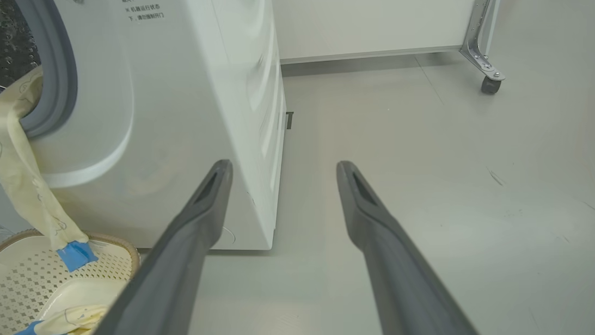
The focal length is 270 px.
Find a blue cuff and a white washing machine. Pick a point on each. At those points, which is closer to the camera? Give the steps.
Blue cuff: at (76, 254), depth ≈ 34.5 cm
White washing machine: at (141, 22), depth ≈ 18.5 cm
Depths: 18.5 < 34.5
Closer: white washing machine
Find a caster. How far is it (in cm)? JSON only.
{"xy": [490, 84], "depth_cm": 65.9}
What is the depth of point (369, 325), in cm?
35.2
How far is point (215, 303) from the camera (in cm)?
40.0
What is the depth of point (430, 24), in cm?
71.8
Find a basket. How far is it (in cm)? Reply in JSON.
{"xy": [28, 287], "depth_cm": 39.4}
